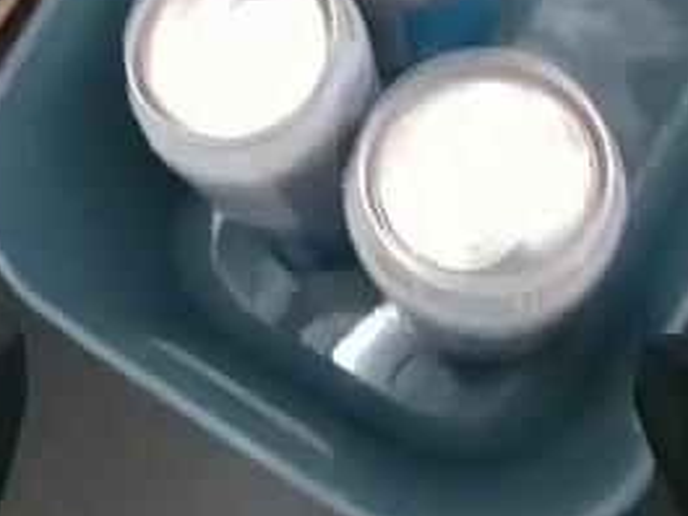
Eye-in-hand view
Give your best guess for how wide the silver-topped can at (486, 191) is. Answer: Just about 0.061 m.
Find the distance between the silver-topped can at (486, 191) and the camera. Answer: Looks like 0.186 m.
